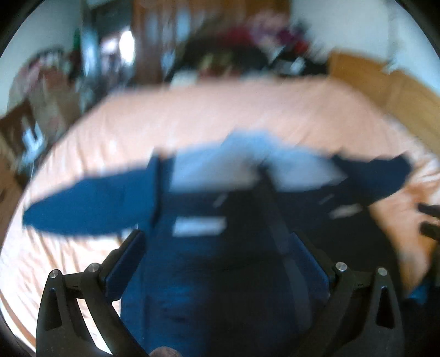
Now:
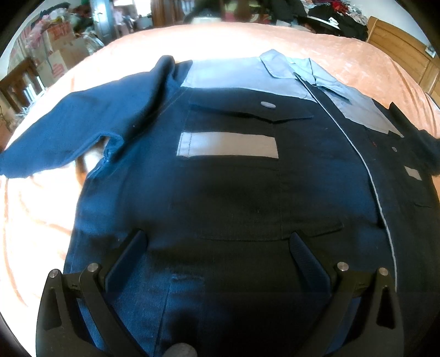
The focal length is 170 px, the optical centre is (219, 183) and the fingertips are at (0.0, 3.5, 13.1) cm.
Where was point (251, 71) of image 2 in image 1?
[214, 164]
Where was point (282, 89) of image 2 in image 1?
[234, 180]
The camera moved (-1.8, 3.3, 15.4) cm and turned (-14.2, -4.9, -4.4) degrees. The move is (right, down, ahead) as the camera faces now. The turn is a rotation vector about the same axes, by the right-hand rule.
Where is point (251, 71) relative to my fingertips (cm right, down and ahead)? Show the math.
Same point in image 1: (214, 164)
Lens distortion: too large to triangulate
Estimated depth ≈ 24.4 cm
Right of the camera ≈ 5.6 cm
Down from the camera ≈ -19.6 cm
From the fingertips = (right, down, depth) - fingertips = (5.6, -19.6, 24.4) - (0.0, 3.5, 13.1) = (5.6, -23.1, 11.3) cm
Between the fingers? no
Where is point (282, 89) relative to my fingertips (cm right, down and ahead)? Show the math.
Same point in image 1: (234, 180)
Lens distortion: too large to triangulate
Estimated depth ≈ 21.7 cm
Right of the camera ≈ 9.6 cm
Down from the camera ≈ -14.5 cm
From the fingertips = (right, down, depth) - fingertips = (9.6, -14.5, 21.7) - (0.0, 3.5, 13.1) = (9.6, -18.0, 8.6) cm
Between the fingers? no
